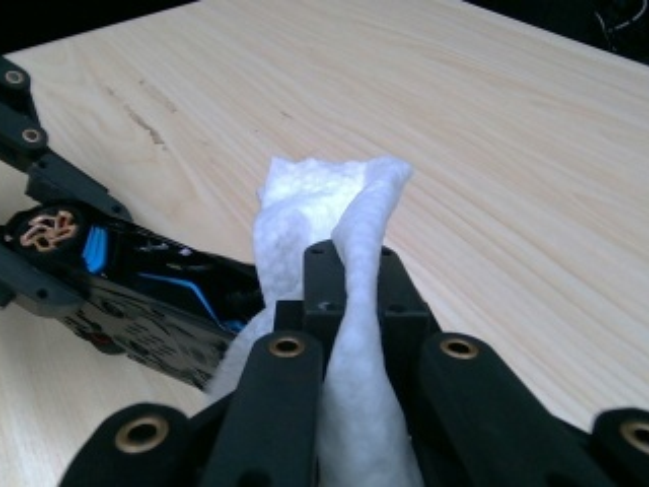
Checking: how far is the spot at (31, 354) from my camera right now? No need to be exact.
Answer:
From where the picture was taken, the spot at (31, 354) is about 0.17 m away.
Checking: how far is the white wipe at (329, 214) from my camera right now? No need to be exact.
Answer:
From where the picture was taken, the white wipe at (329, 214) is about 0.12 m away.
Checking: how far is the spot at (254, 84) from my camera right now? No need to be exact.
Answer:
From where the picture was taken, the spot at (254, 84) is about 0.32 m away.
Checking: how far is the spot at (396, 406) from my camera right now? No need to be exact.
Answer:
From where the picture was taken, the spot at (396, 406) is about 0.07 m away.
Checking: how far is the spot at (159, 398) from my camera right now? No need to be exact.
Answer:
From where the picture was taken, the spot at (159, 398) is about 0.16 m away.
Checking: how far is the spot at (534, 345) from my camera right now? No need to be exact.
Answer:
From where the picture was taken, the spot at (534, 345) is about 0.18 m away.
